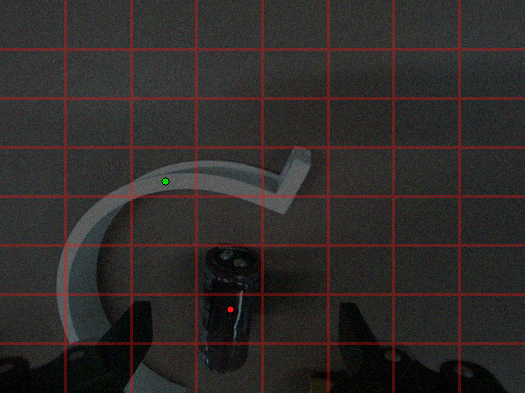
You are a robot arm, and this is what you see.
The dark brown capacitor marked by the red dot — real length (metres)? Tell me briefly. That's around 0.068 m.
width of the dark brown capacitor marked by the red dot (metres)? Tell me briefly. Best guess: 0.024 m.
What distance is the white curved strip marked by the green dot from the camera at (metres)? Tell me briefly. I'd estimate 0.138 m.
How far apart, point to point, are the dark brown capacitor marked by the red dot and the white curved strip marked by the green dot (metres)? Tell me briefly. 0.068 m or so.
